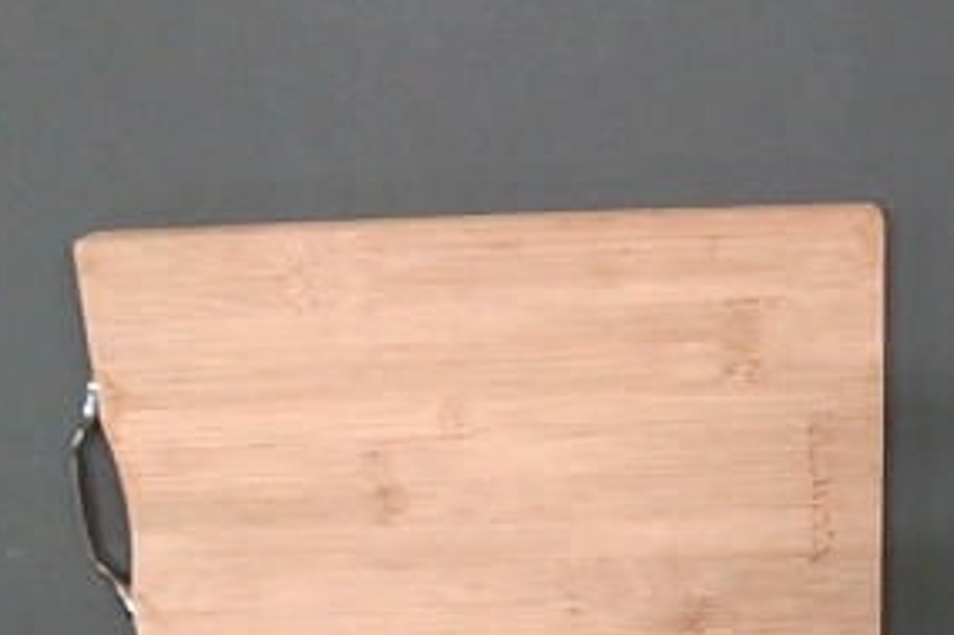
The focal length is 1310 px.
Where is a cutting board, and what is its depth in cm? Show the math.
Pixel: (482, 475)
Edges: (122, 492), (884, 471)
Apparent span = sqrt((884 - 122)^2 + (492 - 471)^2) = 762 px
Actual span: about 32.6 cm
Depth = focal length * actual span / apparent span = 1310 * 32.6 / 762 = 56.0 cm
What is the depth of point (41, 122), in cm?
52.8
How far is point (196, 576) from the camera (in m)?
0.569
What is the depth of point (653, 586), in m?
0.567
